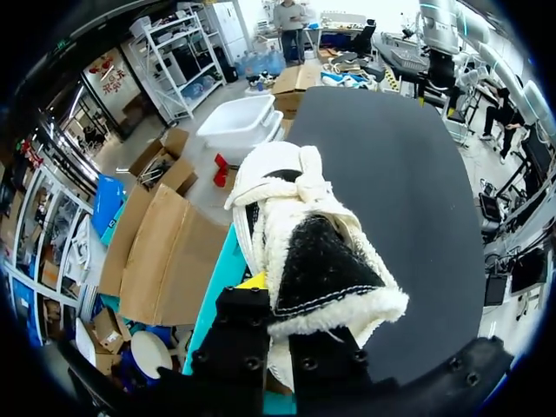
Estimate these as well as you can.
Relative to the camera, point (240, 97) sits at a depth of 2.49 m.
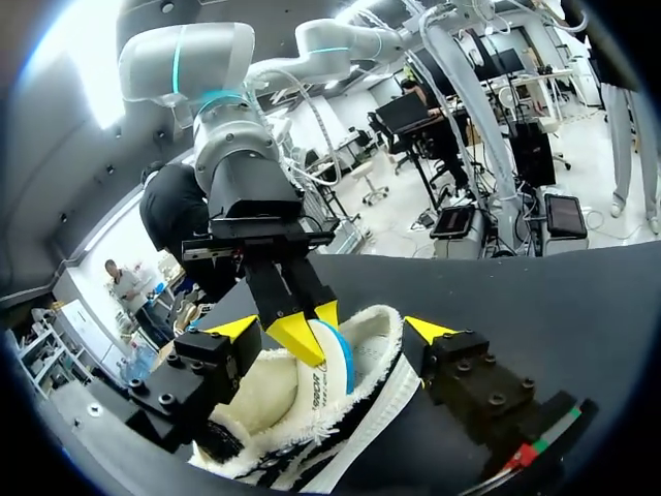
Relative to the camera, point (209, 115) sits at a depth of 0.19 m.
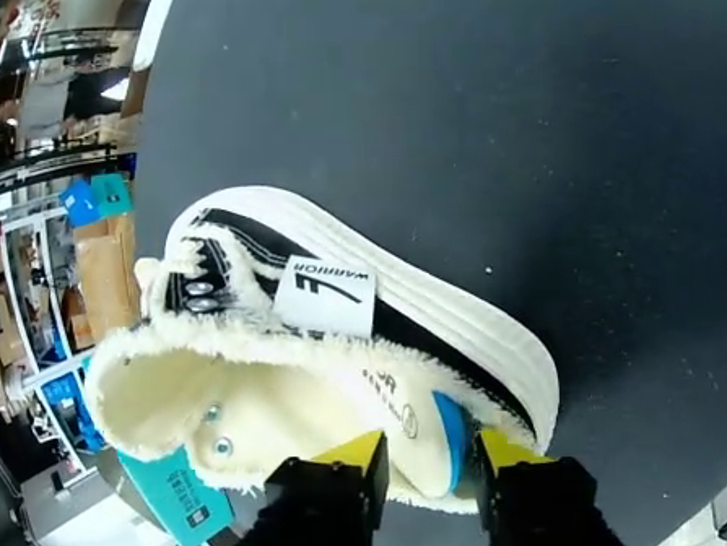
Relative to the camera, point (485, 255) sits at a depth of 0.13 m.
